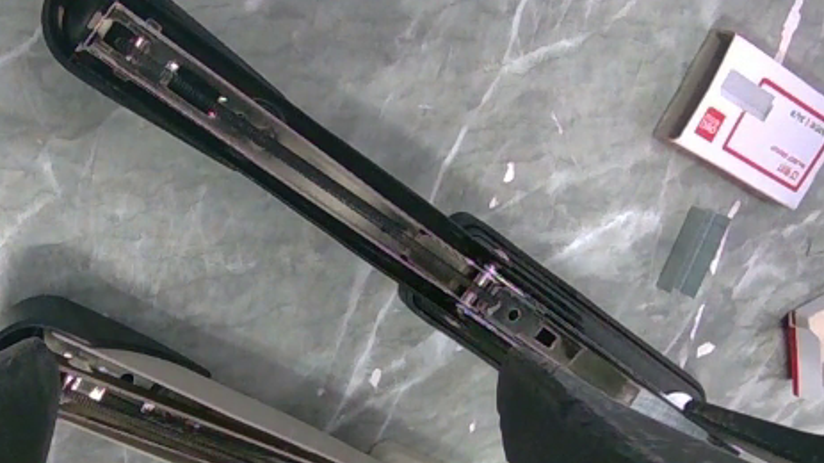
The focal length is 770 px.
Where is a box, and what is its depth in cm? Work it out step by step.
Pixel: (750, 120)
Edges: (725, 173), (786, 68)
Size in the image = sqrt((786 - 725)^2 + (173 - 68)^2) = 121 px
True size: about 3.9 cm
Depth = focal length * true size / size in the image = 770 * 3.9 / 121 = 24.8 cm
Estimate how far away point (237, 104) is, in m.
0.197
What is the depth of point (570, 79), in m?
0.247
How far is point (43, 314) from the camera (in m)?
0.207
